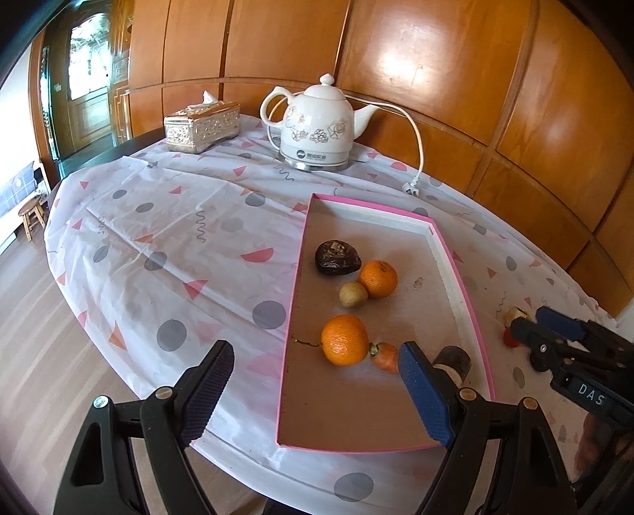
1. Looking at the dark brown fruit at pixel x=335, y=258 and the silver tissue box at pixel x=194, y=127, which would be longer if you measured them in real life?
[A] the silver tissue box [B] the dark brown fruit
[A]
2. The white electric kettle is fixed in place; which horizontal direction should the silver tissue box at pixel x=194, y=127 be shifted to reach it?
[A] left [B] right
[B]
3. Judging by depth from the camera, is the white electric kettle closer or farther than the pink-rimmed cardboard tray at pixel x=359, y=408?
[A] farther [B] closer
[A]
